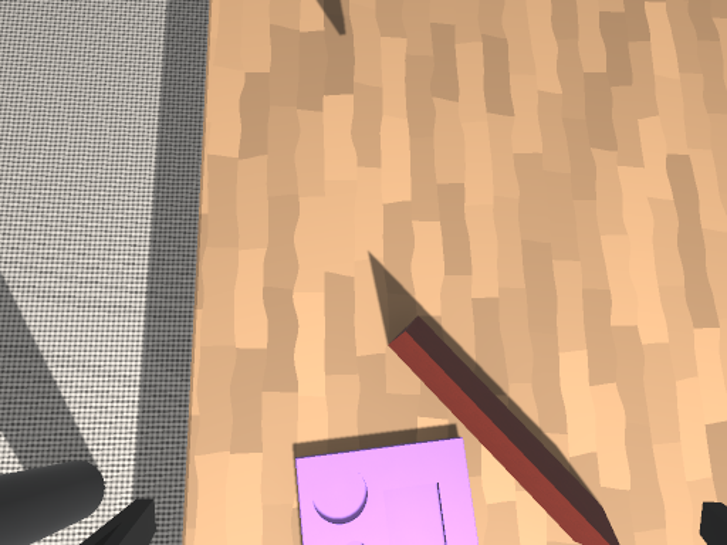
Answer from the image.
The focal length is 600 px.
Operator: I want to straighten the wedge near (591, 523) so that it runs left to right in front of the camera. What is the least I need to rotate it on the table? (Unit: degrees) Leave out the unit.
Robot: 46
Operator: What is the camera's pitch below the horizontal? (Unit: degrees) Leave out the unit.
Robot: 75
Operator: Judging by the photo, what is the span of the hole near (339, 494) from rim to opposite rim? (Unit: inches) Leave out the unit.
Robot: 1.2
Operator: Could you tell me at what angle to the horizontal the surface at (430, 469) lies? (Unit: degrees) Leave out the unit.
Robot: 0
